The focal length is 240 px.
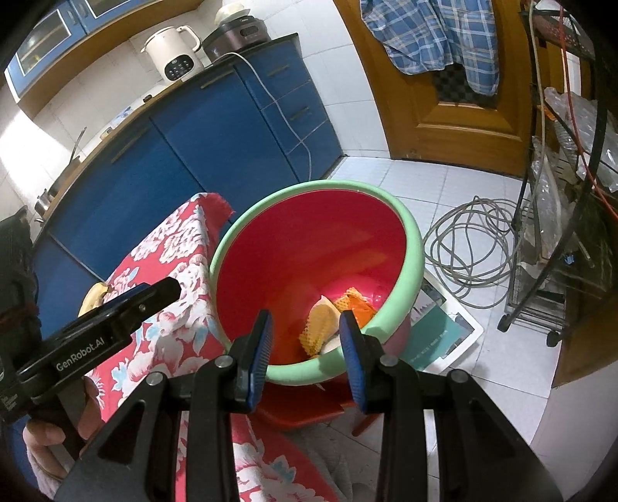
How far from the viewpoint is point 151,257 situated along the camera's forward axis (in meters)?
0.355

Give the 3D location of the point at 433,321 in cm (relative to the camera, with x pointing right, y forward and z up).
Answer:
(21.9, 35.8, -11.3)

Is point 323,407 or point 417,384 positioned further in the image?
point 323,407

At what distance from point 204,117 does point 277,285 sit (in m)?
0.660

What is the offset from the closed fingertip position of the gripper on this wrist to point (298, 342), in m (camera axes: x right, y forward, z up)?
(-0.016, 0.263, -0.113)

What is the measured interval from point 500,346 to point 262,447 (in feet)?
2.185

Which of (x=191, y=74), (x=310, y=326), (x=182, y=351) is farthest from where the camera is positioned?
(x=191, y=74)

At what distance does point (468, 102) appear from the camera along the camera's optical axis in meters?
0.621

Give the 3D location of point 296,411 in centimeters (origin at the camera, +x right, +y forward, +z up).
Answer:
(-1.2, 22.7, -17.7)

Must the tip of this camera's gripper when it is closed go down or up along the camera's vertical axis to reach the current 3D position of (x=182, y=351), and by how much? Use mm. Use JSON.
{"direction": "down", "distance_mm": 58}

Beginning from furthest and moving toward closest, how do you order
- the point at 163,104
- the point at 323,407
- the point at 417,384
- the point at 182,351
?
the point at 163,104 → the point at 323,407 → the point at 182,351 → the point at 417,384

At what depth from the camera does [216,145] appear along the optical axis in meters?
0.730

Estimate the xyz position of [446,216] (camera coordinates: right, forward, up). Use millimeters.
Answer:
(532, 785, 148)

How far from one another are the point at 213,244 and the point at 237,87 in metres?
0.714

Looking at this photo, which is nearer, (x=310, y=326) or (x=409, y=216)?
(x=409, y=216)

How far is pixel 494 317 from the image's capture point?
20.44 inches

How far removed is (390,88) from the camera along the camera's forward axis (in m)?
0.775

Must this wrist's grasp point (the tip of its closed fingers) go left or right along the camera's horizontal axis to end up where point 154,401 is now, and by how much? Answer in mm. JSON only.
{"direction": "left", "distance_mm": 49}

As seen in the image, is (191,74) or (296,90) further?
(296,90)

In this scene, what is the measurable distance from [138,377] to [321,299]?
13.44 inches

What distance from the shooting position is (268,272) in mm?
363

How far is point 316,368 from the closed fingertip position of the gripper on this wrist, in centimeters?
5.2

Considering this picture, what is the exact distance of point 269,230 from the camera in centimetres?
33.6

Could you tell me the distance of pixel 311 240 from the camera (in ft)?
1.197

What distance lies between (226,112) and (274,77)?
0.298 m

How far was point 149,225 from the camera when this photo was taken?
62.9 cm

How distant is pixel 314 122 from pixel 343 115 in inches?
6.44
